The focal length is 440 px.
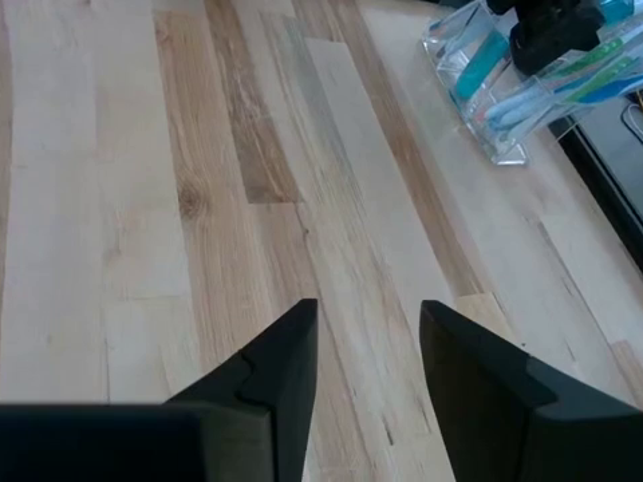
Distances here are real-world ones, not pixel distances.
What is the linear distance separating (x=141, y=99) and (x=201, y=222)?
10.5 centimetres

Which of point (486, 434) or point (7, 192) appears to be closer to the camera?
point (486, 434)

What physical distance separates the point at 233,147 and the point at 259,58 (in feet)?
0.349

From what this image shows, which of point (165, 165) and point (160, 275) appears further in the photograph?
point (165, 165)

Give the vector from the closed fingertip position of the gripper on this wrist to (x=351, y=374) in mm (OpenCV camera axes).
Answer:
(5, 58, 142)

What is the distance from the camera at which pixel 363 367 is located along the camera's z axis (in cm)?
25.5

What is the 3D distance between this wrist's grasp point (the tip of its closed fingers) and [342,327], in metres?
0.159

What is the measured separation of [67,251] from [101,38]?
6.99 inches

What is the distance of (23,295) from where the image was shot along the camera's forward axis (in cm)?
21.4

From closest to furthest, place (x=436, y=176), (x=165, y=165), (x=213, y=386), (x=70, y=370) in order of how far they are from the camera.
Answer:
(x=213, y=386) < (x=70, y=370) < (x=165, y=165) < (x=436, y=176)

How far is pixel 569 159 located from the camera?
1.501ft

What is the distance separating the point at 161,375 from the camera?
217 mm

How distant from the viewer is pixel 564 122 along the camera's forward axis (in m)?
0.466

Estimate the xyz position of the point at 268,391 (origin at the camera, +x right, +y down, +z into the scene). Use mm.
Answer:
(-8, 22, 62)

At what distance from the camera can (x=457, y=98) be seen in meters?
0.434

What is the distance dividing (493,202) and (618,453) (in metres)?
0.359

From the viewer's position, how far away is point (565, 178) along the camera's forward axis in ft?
1.431

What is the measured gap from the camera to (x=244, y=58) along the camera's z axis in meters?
0.360

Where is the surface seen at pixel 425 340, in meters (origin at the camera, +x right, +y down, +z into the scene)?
(0.024, 0.023, 0.098)

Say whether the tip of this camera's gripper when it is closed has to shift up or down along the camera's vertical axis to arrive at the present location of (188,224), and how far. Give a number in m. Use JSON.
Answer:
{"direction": "up", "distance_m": 0.029}

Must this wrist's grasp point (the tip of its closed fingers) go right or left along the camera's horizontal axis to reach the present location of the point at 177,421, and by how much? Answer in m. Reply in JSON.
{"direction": "left", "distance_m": 0.024}

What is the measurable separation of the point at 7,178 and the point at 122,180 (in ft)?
0.190

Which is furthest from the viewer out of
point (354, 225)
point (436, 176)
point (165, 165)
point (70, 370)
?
point (436, 176)

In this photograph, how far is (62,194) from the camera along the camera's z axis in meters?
0.247

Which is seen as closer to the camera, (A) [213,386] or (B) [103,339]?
(A) [213,386]

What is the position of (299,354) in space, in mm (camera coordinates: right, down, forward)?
(-4, 20, 75)

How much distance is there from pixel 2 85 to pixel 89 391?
0.657 ft
